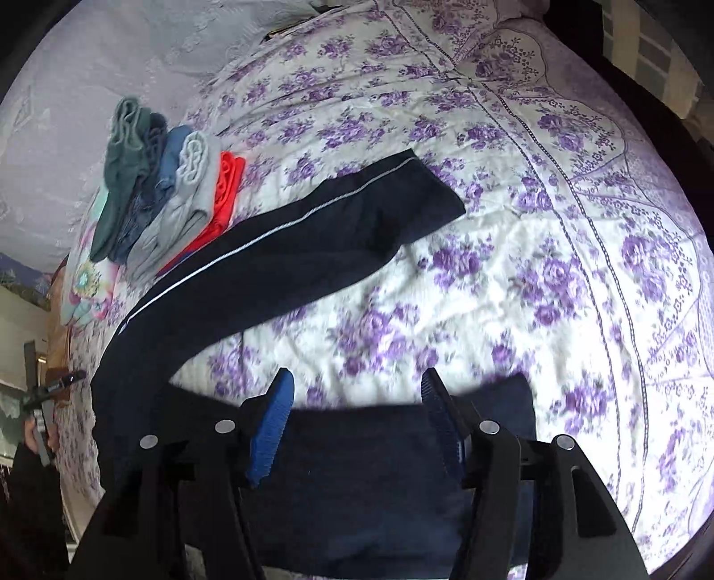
Which is the closer of the two, the spot at pixel <382, 129> or the purple-flowered cover at <491, 277>? The purple-flowered cover at <491, 277>
How far off is the spot at pixel <349, 246> from whoever took this picture? 0.258 metres
Please determine whether the spot at pixel <135, 282> is closer to the camera than the spot at pixel <349, 184>. Nope
Camera-to-spot at pixel <345, 160> range? 0.311 metres
In this picture, how far from the camera is the spot at pixel <429, 88>? 0.308 metres
Tell me how far into the scene the spot at pixel <550, 137> sits, measured from the camera. 0.219 metres
